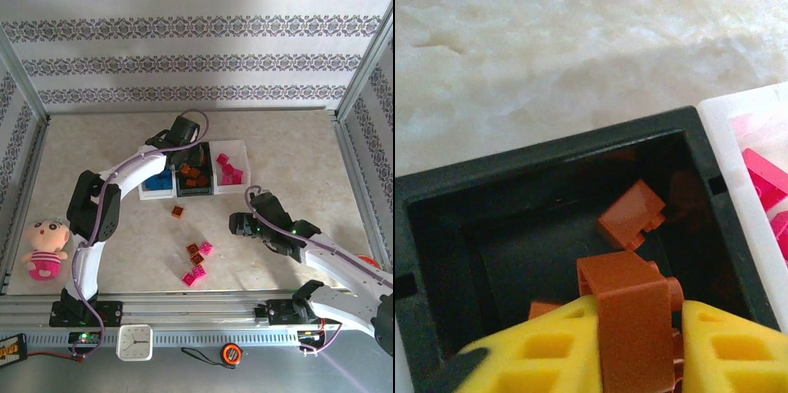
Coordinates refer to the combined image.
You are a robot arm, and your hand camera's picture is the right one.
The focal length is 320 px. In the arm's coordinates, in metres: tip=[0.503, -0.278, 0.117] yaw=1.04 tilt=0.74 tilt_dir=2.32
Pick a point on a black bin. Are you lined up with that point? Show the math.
Black bin: at (547, 155)
Where the gripper would land if it went straight down: (642, 316)
Gap right in the picture ≈ -0.030 m
Gap up in the picture ≈ 0.053 m
Picture right, in the arm's axes = (cos(yaw), sin(yaw)) = (cos(1.04), sin(1.04)) = (0.506, 0.862)
Picture up, in the arm's axes = (-sin(yaw), cos(yaw)) = (-0.862, 0.506)
Move = gap right · picture right + gap up · picture up = -0.030 · (0.506, 0.862) + 0.053 · (-0.862, 0.506) = (-0.061, 0.001) m
New position = tip + move = (0.503, -0.278) + (-0.061, 0.001) = (0.442, -0.277) m
Length of the move = √((-0.061)² + 0.001²) = 0.061 m
Lined up (within 0.02 m)? 0.061 ≥ 0.02, so no
